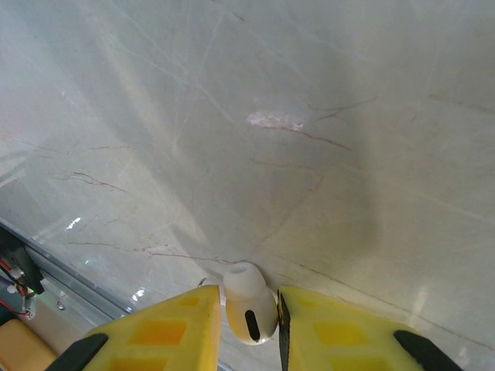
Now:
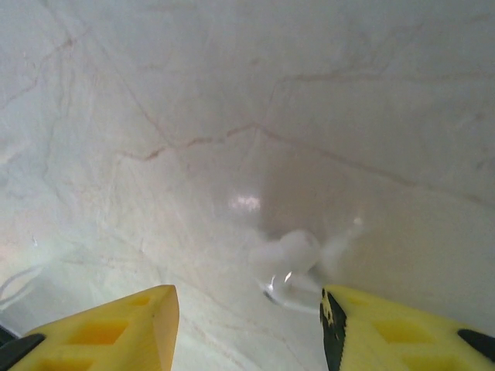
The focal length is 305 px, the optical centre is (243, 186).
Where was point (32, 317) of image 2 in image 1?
[24, 191]
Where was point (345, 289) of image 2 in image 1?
on the gripper
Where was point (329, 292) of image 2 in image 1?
on the gripper
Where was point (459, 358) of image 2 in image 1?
on the gripper
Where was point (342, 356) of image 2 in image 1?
on the gripper
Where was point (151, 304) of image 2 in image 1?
on the gripper
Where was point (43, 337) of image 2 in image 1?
on the gripper
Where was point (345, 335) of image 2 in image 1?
on the gripper
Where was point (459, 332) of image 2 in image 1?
on the gripper
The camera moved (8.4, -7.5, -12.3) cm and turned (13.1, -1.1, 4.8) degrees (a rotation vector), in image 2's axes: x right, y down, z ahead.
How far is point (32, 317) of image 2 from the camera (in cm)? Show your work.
Match in image 1: (24, 191)
Lens distortion: small
Without the rotation = (24, 191) rotated by (-13.1, 1.1, -4.8) degrees = (29, 280)
Shift in y = 280 - 317 = -37 px
Pixels from centre = 280 - 186 = 94 px
Depth = (focal length · move down - pixels from centre · move ahead) / shift = (305 · (-7.5) - 94 · (-12.3)) / (-37) = (-2287.5 - (-1156.2)) / (-37) = -1131.3 / (-37) = 30.6 cm
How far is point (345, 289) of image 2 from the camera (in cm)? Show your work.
Match in image 1: it moves with the camera, so can't triangulate
Depth by eye ≈ 8.4 cm
